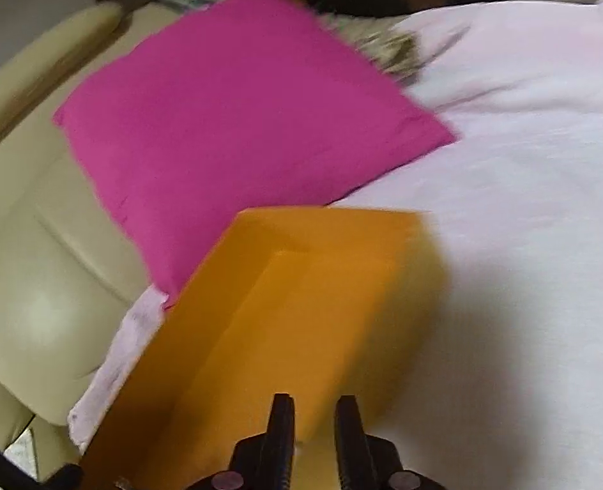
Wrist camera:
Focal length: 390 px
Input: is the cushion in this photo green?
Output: no, the cushion is bright pink.
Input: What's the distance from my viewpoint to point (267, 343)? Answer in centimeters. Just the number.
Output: 32
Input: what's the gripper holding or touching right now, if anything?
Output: its jaws are right by the side of an open orange box, but it's not clear whether they're actually gripping it.
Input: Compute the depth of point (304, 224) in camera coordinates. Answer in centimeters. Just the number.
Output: 33
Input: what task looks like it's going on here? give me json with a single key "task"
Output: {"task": "picking up or moving an open orange box on a cloth-covered seat"}
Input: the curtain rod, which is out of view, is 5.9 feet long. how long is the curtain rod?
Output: the curtain rod is 5.9 feet long.
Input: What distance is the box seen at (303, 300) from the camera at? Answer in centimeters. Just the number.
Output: 33
